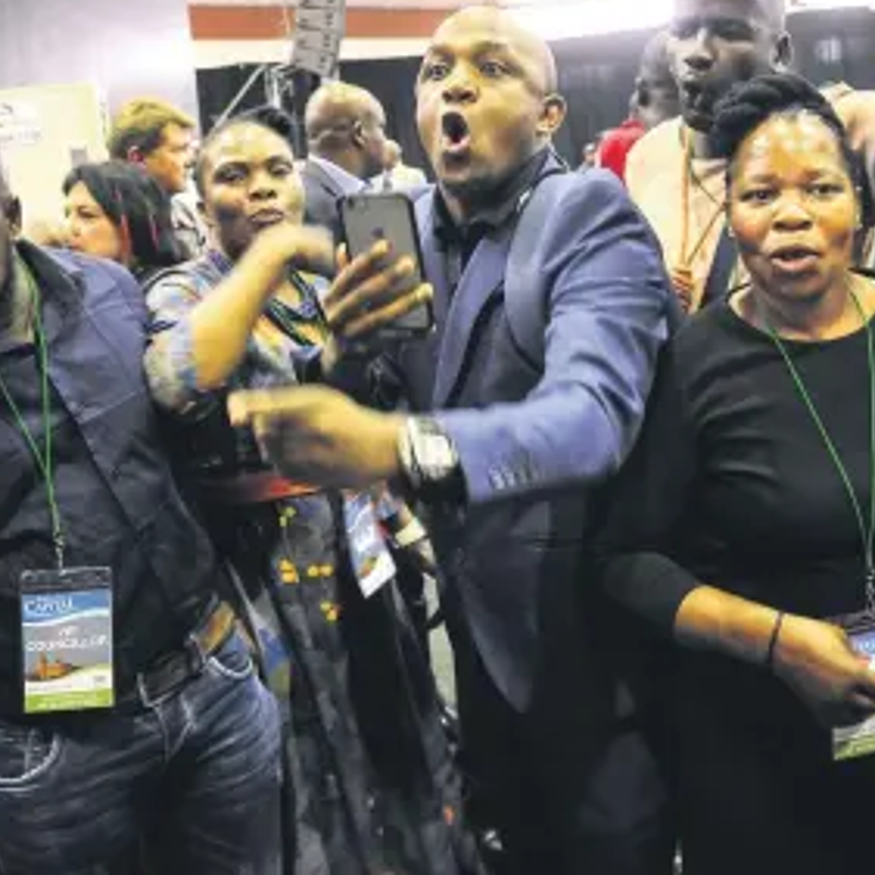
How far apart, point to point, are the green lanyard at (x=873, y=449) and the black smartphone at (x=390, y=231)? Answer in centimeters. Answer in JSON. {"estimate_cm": 54}
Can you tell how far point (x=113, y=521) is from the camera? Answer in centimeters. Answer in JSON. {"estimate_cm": 144}
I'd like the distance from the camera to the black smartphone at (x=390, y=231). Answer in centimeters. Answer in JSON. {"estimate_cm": 126}
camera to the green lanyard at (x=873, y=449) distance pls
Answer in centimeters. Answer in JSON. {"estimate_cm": 134}
